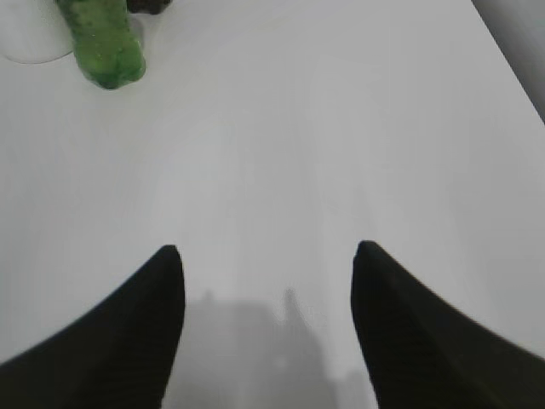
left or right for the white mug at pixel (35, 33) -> The white mug at pixel (35, 33)? left.
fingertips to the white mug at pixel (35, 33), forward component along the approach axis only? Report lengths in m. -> About 0.334 m, forward only.
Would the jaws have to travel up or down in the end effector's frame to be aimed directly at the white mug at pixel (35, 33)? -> You'd move up.
